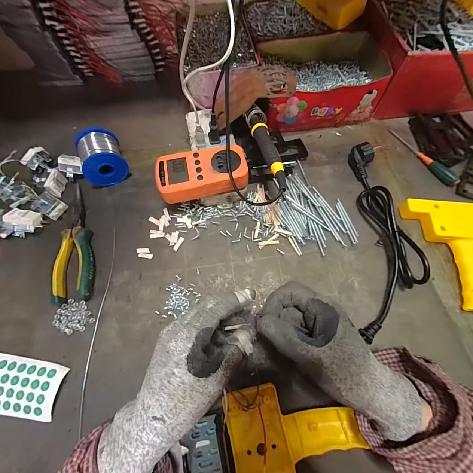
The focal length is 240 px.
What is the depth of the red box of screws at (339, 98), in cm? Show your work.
Edges: (260, 61), (389, 61)
Physical span across the line of sight ≈ 23.9 cm
Span in the image = 389 - 260 = 129 px
Depth = focal length * physical span / span in the image = 240 * 23.9 / 129 = 44.5 cm
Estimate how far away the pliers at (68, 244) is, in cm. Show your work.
Edges: (78, 182), (78, 299)
Physical span across the line of sight ≈ 17.5 cm
Span in the image = 299 - 182 = 117 px
Depth = focal length * physical span / span in the image = 240 * 17.5 / 117 = 35.9 cm
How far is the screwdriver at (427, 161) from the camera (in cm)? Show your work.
Edges: (388, 129), (454, 186)
Physical span across the line of sight ≈ 15.0 cm
Span in the image = sqrt((454 - 388)^2 + (186 - 129)^2) = 87 px
Depth = focal length * physical span / span in the image = 240 * 15.0 / 87 = 41.4 cm
